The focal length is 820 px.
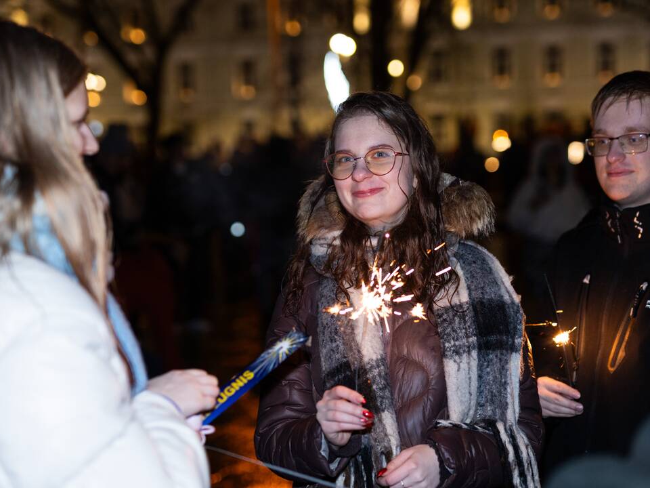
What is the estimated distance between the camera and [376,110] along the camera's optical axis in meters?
2.93

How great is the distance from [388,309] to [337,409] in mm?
448

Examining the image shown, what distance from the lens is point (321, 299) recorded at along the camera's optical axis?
2.92 m

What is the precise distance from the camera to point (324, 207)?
10.2ft

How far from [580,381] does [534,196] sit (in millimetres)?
6387

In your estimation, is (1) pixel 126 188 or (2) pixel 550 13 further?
(2) pixel 550 13

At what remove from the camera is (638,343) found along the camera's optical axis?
315 centimetres

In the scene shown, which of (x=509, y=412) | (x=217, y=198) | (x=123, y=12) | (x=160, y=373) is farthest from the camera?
(x=123, y=12)

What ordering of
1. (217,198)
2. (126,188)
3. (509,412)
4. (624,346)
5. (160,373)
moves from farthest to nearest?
1. (217,198)
2. (126,188)
3. (160,373)
4. (624,346)
5. (509,412)

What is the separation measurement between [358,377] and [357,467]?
0.97ft

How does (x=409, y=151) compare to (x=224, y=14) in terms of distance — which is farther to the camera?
(x=224, y=14)

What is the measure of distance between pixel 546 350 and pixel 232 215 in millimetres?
8879

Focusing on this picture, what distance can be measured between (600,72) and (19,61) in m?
56.4

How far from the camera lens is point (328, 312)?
113 inches

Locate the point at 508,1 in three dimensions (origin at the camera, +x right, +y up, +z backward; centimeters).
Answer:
(1190, 1573, -5354)

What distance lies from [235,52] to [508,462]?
2194 inches

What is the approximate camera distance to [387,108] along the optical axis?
2942 mm

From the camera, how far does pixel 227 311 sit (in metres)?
12.9

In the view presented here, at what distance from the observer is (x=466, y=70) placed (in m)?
54.7

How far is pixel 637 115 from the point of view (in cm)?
336

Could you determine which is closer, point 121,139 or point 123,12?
point 121,139

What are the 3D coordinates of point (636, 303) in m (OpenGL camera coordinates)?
(1.20, -0.23, -3.18)

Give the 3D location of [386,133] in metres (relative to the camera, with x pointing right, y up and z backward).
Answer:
(0.22, 0.39, -2.92)
